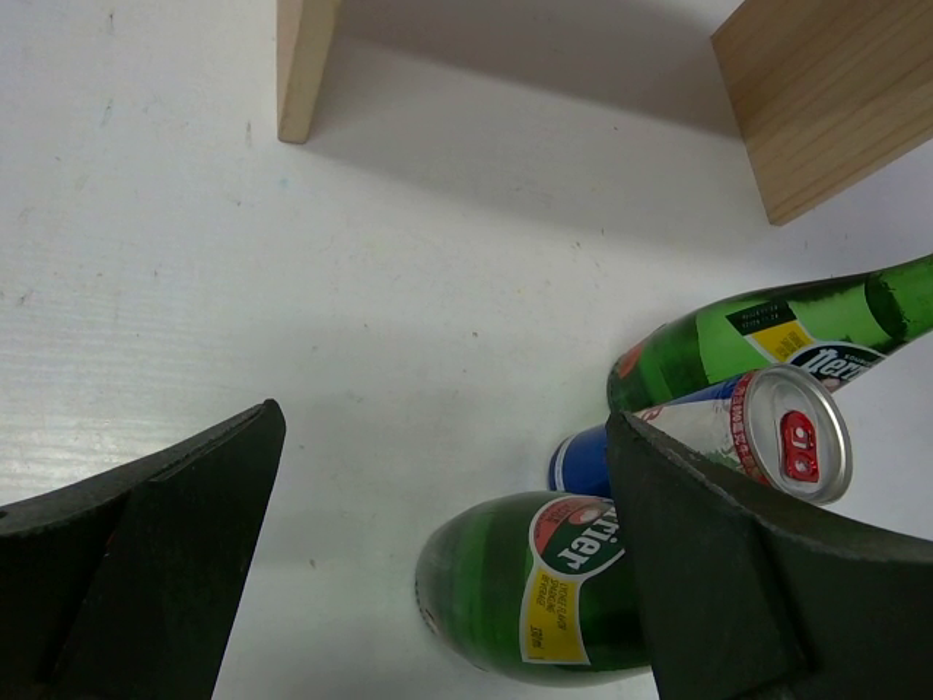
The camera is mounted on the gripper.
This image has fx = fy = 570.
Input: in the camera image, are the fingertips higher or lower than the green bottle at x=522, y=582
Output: higher
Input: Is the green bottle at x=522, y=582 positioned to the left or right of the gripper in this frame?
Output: right
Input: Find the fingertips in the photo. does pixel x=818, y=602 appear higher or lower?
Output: lower
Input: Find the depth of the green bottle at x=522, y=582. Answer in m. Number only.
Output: 0.177
